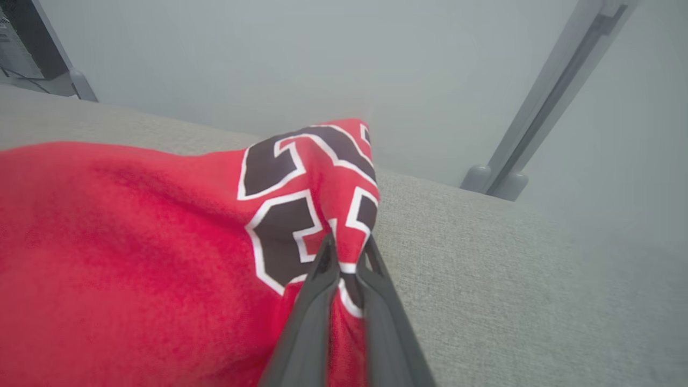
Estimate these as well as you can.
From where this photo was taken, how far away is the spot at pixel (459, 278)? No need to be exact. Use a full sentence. In camera coordinates, the spot at pixel (459, 278) has a depth of 16 centimeters.
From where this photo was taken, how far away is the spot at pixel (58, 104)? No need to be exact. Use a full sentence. In camera coordinates, the spot at pixel (58, 104) has a depth of 28 centimeters.
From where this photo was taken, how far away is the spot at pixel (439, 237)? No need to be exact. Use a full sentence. In camera coordinates, the spot at pixel (439, 237) has a depth of 19 centimeters.
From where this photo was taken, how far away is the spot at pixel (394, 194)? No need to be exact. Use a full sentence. In camera coordinates, the spot at pixel (394, 194) has a depth of 22 centimeters.
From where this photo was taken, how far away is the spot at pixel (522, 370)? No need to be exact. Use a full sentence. In camera coordinates, the spot at pixel (522, 370) has a depth of 13 centimeters.
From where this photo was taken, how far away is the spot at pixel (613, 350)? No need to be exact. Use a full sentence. In camera coordinates, the spot at pixel (613, 350) has a depth of 14 centimeters.
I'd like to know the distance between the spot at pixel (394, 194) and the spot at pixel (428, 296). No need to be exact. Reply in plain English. Straight-line distance, the spot at pixel (394, 194) to the spot at pixel (428, 296): 10 centimeters.
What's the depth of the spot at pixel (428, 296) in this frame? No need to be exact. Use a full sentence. From the viewpoint of this photo, the spot at pixel (428, 296) is 15 centimeters away.
